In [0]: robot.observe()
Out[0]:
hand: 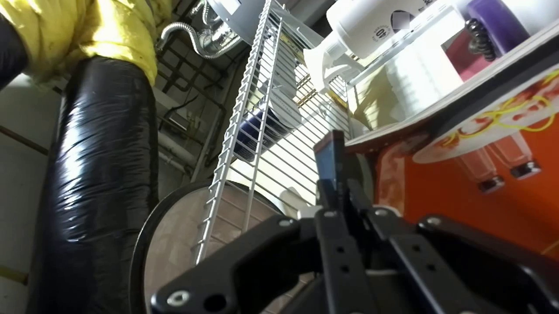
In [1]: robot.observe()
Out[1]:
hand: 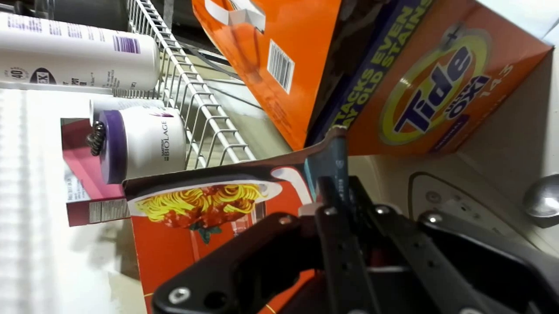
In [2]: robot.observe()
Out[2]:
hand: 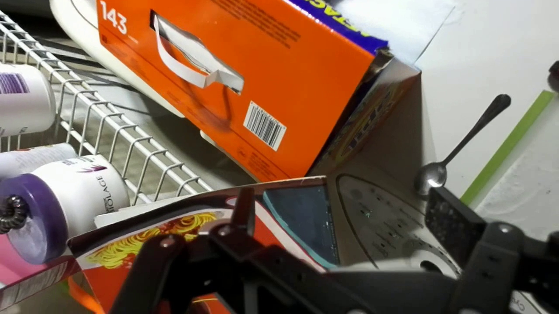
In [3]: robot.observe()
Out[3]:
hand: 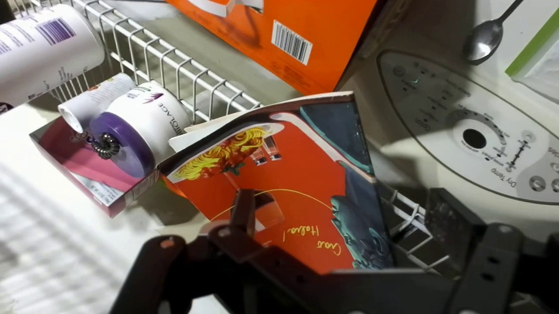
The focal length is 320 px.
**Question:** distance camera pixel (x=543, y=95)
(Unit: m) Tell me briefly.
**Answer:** I'd say 0.45m.

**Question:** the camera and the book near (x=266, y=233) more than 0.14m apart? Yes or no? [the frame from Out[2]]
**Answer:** Yes

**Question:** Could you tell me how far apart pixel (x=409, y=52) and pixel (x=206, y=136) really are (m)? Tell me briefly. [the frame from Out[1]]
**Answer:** Around 0.24m.

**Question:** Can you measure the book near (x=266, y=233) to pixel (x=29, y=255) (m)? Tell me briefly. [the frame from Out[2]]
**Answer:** Roughly 0.25m in a straight line.

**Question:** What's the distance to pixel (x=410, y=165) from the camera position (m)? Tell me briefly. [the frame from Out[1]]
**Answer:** It's roughly 0.44m from the lens.

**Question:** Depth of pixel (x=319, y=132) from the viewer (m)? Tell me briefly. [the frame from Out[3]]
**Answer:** That's 0.30m.

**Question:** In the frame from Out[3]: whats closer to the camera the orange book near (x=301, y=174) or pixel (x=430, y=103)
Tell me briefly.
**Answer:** The orange book near (x=301, y=174), by the look of it.

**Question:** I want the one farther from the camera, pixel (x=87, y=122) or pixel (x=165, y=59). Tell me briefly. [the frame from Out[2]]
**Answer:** Pixel (x=87, y=122) is the more distant one.

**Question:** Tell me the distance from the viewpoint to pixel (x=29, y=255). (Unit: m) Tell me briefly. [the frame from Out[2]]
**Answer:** I'd estimate 0.32m.

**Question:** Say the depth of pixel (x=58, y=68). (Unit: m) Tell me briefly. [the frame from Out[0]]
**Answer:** Its depth is about 1.23m.

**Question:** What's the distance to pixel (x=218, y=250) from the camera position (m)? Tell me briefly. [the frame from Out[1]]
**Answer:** Maybe 0.10m.

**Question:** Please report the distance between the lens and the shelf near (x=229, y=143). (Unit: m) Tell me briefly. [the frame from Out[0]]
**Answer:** Roughly 0.40m.

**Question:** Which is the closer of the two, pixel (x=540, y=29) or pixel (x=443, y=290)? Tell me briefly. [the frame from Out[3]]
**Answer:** Pixel (x=443, y=290) is closer.

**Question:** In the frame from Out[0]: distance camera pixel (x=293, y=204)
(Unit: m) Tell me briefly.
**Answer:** 0.45m from the camera.

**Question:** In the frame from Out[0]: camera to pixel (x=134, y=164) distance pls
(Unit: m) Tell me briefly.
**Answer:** About 1.09m.

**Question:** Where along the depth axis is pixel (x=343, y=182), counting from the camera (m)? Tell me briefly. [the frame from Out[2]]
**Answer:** Depth: 0.51m.

